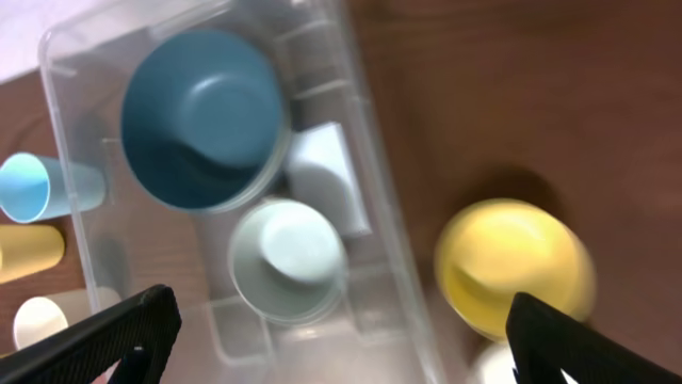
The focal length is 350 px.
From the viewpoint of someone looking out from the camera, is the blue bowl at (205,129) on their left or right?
Left
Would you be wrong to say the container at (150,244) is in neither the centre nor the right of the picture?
No
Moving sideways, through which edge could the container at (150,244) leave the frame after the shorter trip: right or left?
Left
